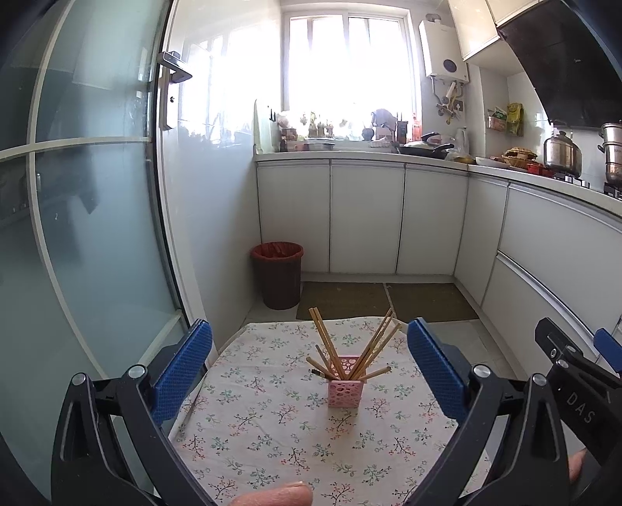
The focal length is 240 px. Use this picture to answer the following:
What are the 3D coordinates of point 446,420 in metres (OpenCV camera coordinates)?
(0.291, 0.355, 0.362)

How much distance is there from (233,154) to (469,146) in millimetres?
1640

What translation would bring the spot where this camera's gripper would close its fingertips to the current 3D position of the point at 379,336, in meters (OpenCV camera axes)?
(0.130, 0.120, 0.298)

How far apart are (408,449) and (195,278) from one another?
23.48 inches

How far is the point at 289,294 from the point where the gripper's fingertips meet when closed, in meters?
1.105

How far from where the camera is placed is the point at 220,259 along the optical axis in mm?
890

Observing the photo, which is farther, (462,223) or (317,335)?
(462,223)

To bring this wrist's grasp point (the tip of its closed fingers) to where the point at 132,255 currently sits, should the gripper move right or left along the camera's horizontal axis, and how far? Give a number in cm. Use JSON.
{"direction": "left", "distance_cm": 30.9}

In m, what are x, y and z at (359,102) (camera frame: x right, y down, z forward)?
(0.376, -1.190, 1.578)

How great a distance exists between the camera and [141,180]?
1.106 feet

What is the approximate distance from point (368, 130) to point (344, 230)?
0.892 meters

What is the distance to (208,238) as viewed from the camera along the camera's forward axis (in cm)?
78.6

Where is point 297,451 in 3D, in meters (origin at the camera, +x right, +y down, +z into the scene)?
(-0.027, 0.371, 0.339)

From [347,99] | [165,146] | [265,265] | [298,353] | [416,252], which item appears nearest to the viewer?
[165,146]

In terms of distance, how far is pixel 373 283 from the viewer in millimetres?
1448

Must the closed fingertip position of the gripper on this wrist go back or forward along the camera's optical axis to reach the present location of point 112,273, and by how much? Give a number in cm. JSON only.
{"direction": "forward", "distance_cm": 14.9}

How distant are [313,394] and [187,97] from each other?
2.880 feet

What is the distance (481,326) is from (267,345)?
1.071m

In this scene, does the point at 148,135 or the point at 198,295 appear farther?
the point at 198,295

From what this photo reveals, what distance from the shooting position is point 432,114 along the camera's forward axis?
143.6cm

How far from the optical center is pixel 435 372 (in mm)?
77

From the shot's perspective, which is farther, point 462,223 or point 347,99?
point 347,99

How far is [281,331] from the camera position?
2.232ft

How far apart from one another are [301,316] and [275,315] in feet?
0.442

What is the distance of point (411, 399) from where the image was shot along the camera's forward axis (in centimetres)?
43.5

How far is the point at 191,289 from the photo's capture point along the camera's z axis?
50.1 centimetres

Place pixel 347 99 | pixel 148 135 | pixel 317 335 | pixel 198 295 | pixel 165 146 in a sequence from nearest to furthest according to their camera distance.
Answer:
pixel 148 135 < pixel 165 146 < pixel 198 295 < pixel 317 335 < pixel 347 99
